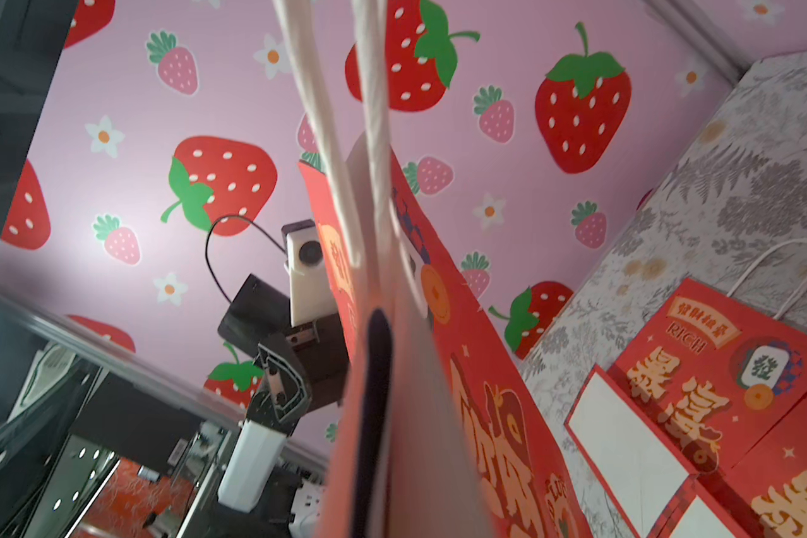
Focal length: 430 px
- the red paper @ (x=717, y=368) depth estimate: 491 mm
- object width the red paper @ (x=717, y=368): 191 mm
